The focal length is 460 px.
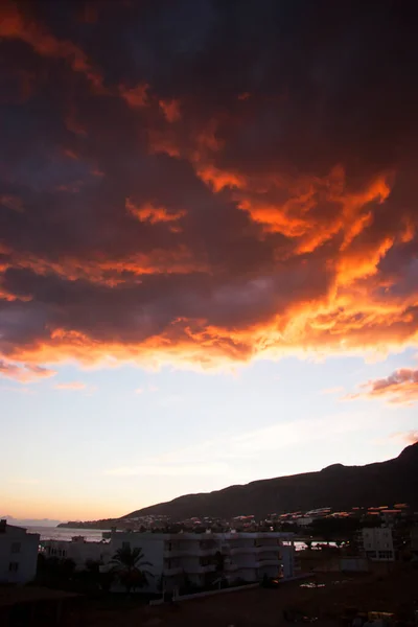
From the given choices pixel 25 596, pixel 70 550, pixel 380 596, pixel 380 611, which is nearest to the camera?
pixel 25 596

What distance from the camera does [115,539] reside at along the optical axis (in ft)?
196

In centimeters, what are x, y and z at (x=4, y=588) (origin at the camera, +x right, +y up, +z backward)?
(-1796, -2420, -4062)

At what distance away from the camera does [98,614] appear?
44.2 meters

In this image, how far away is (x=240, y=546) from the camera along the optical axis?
6994 cm

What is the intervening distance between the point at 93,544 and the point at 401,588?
42.2 meters

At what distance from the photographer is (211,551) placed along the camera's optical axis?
6291 centimetres

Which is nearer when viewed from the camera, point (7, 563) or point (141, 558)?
point (7, 563)

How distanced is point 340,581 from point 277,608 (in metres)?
23.0

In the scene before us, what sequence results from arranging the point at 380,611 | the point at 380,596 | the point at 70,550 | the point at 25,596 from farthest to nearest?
the point at 70,550, the point at 380,596, the point at 380,611, the point at 25,596

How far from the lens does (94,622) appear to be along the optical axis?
41406mm

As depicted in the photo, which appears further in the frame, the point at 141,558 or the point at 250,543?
the point at 250,543

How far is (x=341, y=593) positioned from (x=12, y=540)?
39059 millimetres

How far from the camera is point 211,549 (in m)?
63.2

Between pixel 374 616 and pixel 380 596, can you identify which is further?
pixel 380 596

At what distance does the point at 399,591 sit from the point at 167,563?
94.1 feet

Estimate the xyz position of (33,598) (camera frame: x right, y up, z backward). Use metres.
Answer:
(-13.92, -22.64, -36.75)

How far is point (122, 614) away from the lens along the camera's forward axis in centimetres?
4438

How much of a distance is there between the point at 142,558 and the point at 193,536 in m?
7.44

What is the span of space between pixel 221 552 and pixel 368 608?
74.5ft

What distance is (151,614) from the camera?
145 feet

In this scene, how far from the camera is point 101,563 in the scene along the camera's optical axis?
203 feet

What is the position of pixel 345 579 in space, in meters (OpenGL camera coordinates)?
(20.62, -40.21, -69.88)
